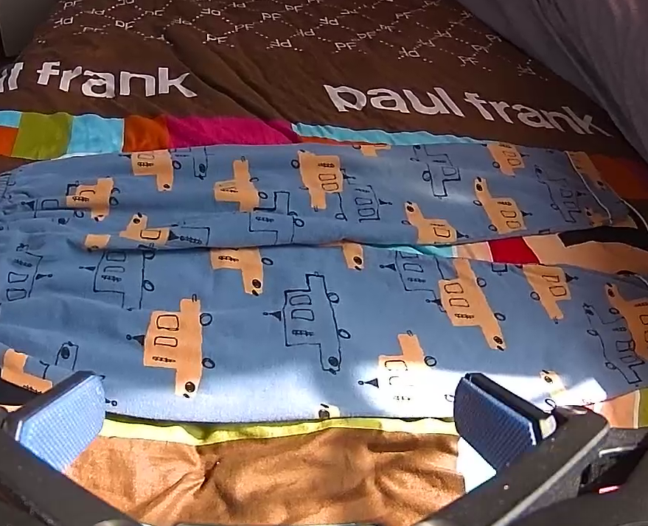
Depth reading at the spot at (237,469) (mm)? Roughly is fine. 316 mm
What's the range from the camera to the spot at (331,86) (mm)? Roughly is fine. 694 mm
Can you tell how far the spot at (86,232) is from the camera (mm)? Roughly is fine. 425 mm
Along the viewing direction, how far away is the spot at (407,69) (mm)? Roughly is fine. 754 mm
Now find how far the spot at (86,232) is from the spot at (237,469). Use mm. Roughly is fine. 237 mm
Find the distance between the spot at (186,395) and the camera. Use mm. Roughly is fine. 344 mm
